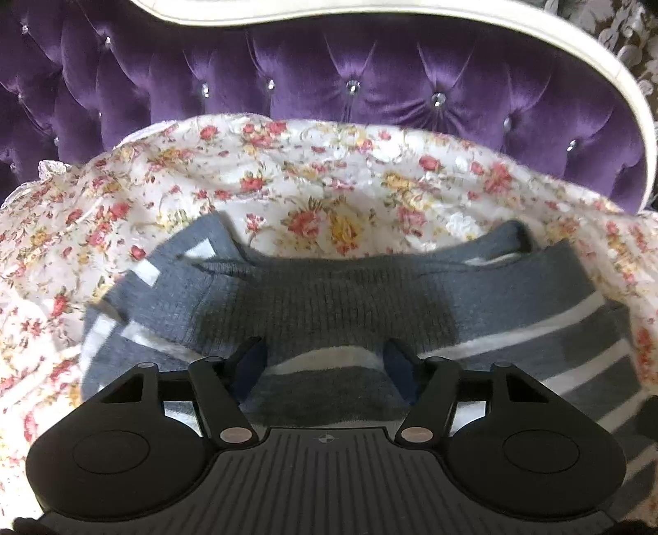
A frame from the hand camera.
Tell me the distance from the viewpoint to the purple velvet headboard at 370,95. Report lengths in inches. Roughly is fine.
It's 11in away.
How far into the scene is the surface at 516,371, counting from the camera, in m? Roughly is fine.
Its depth is about 0.08m.
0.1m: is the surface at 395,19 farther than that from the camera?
yes
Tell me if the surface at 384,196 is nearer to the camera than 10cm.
no
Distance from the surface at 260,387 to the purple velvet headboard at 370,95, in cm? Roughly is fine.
approx 30cm
